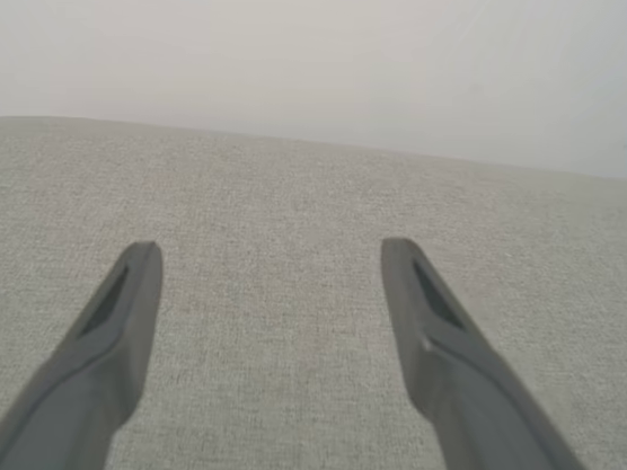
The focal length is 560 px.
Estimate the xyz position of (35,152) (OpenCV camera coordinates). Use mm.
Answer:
(-221, -65, 423)

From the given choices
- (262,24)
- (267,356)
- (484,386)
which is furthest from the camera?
(262,24)

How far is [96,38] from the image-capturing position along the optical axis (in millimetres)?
666

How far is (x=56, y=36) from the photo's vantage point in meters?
0.664

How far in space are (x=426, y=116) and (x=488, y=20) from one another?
142 mm

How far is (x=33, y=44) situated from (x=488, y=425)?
2.490ft

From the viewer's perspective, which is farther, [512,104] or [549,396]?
[512,104]

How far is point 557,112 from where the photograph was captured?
73.0cm

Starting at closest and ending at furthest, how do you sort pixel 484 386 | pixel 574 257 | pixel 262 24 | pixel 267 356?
pixel 484 386 → pixel 267 356 → pixel 574 257 → pixel 262 24

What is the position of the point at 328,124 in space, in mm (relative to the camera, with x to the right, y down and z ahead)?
(22, -151, 737)

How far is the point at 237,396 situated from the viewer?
0.836 ft

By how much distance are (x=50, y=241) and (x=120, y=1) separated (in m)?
0.434

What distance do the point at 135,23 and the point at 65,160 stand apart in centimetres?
32.1

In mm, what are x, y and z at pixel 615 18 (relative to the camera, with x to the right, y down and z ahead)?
(369, -264, 658)

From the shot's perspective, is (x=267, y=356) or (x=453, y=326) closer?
(x=453, y=326)

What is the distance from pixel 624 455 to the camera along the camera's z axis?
10.13 inches

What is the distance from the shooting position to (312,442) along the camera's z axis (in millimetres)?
242

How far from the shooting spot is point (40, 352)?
0.856ft

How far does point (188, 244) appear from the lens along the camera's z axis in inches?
13.20

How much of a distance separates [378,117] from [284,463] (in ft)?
1.854

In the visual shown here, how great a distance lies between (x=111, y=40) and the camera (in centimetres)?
66.6

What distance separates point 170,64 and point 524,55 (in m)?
0.450

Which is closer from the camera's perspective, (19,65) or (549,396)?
(549,396)
